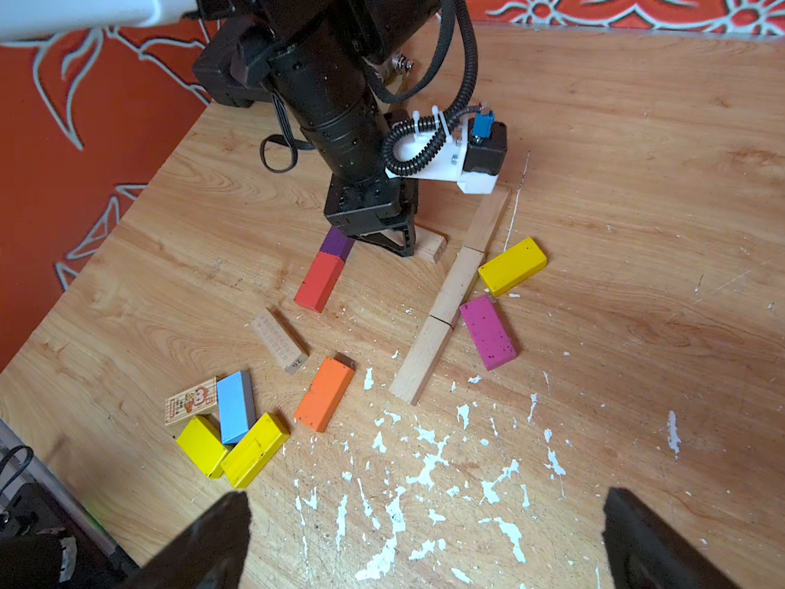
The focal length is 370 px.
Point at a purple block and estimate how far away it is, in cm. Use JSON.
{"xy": [488, 333], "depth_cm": 33.3}
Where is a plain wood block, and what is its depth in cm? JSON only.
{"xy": [422, 359], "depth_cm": 34.0}
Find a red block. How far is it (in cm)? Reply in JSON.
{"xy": [312, 297], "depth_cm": 40.0}
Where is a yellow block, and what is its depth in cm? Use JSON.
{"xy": [521, 260], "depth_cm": 35.4}
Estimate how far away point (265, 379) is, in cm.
38.8
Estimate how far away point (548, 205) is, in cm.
38.7
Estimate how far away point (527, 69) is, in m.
0.472
